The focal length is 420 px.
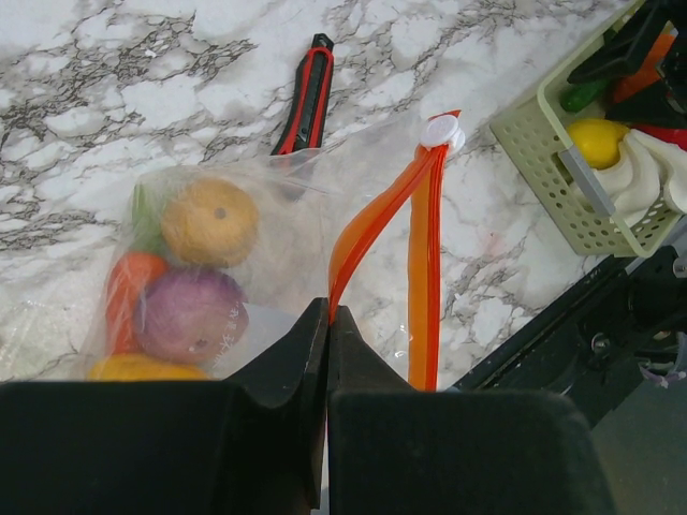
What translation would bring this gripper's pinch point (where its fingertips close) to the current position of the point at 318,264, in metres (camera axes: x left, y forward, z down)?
(0.019, 0.234, -0.017)

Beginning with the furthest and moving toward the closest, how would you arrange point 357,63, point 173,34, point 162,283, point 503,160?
1. point 503,160
2. point 357,63
3. point 173,34
4. point 162,283

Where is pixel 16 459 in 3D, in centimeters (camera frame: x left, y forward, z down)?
(2.3, 2.9, 1.4)

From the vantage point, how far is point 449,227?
17.23 inches

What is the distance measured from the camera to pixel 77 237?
318 mm

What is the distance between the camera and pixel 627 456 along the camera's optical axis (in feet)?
1.631

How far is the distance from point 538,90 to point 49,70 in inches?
16.59

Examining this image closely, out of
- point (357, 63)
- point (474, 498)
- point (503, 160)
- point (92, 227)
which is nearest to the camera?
point (474, 498)

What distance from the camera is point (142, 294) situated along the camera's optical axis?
29.9 cm

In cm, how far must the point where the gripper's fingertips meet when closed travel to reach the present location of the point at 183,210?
20.0

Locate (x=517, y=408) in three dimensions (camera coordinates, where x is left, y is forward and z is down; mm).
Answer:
(-13, 32, 11)

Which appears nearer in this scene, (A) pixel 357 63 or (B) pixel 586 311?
(A) pixel 357 63

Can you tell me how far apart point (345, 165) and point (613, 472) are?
0.470 m

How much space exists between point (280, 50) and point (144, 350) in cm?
28.8

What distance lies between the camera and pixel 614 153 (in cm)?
45.7

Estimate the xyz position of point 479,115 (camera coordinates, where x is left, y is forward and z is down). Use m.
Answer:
(-0.148, 0.465, -0.164)

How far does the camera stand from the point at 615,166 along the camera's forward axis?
1.485ft

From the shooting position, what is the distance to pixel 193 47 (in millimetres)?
361

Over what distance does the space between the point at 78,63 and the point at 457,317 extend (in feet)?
1.322

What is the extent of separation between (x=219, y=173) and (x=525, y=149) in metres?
0.320

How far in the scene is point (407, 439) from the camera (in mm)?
30

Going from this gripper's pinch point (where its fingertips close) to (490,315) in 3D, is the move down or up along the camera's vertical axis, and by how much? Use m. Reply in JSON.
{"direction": "down", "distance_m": 0.038}

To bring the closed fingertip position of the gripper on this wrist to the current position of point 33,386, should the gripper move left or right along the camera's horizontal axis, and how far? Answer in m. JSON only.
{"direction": "left", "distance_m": 0.018}

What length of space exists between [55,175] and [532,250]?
18.27 inches

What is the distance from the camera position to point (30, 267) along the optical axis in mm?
305

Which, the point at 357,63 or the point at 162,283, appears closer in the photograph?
the point at 162,283

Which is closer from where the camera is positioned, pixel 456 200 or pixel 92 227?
pixel 92 227
